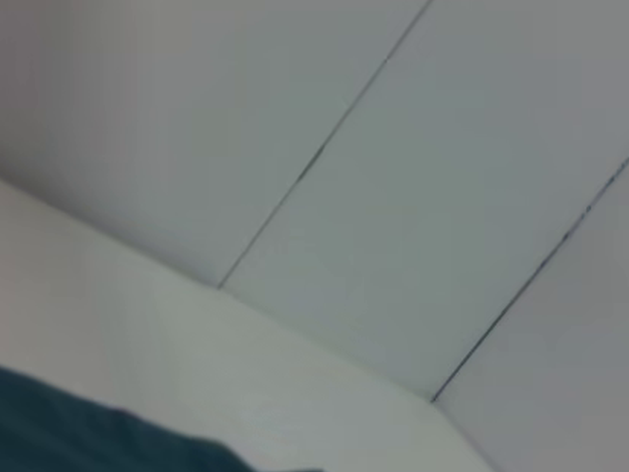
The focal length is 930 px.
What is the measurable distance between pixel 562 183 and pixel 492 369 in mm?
253

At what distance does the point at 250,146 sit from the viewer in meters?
0.978

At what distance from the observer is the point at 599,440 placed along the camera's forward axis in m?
1.070

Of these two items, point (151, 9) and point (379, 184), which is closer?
point (151, 9)

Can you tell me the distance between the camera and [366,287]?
1120 millimetres

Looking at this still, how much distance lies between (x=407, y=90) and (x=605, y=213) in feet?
1.130

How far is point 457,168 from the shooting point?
110.3 centimetres

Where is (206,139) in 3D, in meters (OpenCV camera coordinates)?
(-0.111, -0.099, 0.954)

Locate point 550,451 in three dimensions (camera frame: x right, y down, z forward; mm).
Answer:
(280, 257, 1106)

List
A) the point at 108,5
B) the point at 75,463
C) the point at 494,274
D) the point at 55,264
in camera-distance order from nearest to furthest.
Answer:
the point at 75,463 → the point at 55,264 → the point at 108,5 → the point at 494,274

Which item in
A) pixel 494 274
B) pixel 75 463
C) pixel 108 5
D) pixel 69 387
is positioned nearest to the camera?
pixel 75 463

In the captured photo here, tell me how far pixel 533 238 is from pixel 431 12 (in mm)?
349

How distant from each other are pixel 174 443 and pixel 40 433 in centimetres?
11.0

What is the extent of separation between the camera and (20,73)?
2.806ft

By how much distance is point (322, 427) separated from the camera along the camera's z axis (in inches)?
33.08

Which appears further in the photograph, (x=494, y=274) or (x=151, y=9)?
(x=494, y=274)

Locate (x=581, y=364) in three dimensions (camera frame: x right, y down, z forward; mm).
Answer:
(320, 156, 1129)

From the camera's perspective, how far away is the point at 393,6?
0.980m

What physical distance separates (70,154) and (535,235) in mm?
604

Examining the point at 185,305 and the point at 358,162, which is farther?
the point at 358,162

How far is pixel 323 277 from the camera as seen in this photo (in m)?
1.088

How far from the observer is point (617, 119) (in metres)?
1.175

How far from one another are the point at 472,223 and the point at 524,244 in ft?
0.307
